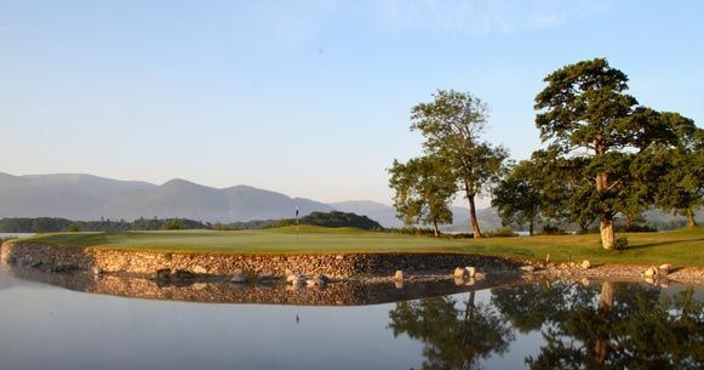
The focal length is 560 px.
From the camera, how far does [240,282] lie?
1145 inches

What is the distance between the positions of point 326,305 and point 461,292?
21.9 feet

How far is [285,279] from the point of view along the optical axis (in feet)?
97.4

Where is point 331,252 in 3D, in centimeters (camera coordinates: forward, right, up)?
(3134, -115, -381)

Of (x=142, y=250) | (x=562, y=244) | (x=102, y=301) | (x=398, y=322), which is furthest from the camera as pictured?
(x=562, y=244)

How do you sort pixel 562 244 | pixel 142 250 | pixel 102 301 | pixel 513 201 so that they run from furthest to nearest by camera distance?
pixel 513 201
pixel 562 244
pixel 142 250
pixel 102 301

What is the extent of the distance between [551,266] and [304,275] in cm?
1601

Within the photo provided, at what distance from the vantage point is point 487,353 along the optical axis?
14.0 metres

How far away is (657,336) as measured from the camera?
15.4 m

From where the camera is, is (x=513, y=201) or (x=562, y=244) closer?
(x=562, y=244)

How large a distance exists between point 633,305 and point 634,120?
19845 millimetres

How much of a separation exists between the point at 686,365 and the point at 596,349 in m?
2.02

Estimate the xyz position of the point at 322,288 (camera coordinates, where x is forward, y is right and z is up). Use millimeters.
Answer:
(27085, -1400, -4991)

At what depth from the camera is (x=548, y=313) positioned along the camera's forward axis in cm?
1945

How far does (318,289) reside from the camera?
2667 centimetres

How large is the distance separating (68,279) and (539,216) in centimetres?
5145

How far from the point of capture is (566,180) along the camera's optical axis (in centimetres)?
3978

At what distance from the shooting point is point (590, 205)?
1435 inches

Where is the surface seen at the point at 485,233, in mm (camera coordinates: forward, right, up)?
(60935, 14683, -5343)

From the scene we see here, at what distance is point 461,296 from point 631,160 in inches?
787

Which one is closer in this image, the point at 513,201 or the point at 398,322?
the point at 398,322

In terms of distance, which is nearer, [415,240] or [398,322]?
[398,322]

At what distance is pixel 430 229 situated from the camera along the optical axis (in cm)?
6711
